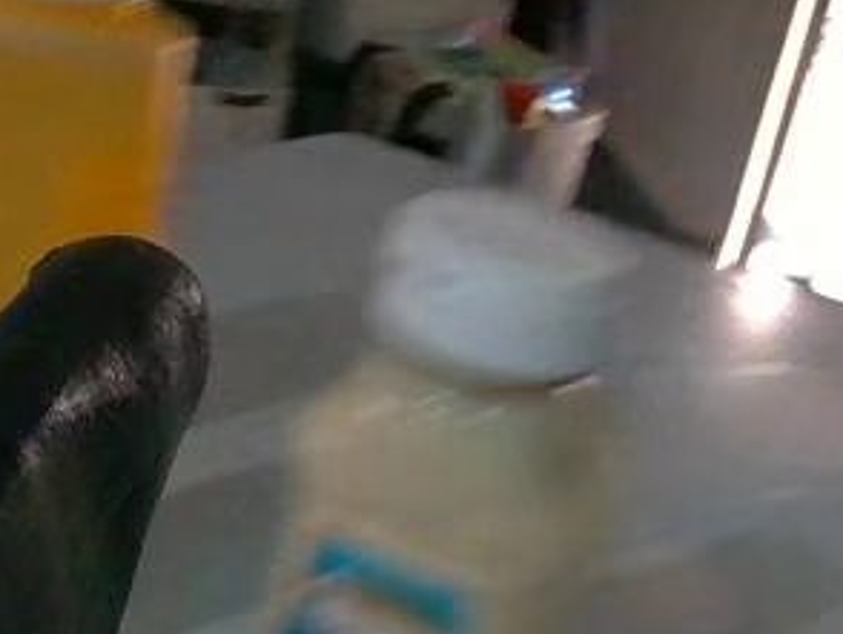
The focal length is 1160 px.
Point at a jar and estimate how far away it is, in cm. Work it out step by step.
Pixel: (428, 555)
Opposite edges: (292, 515), (585, 584)
Size in the image = sqrt((585 - 292)^2 + (584 - 515)^2) = 301 px
True size ≈ 5.3 cm
Distance from the camera = focal length * true size / size in the image = 1160 * 5.3 / 301 = 20.4 cm
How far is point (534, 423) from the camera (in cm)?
18.6
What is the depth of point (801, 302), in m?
0.669
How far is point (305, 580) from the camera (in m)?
0.206
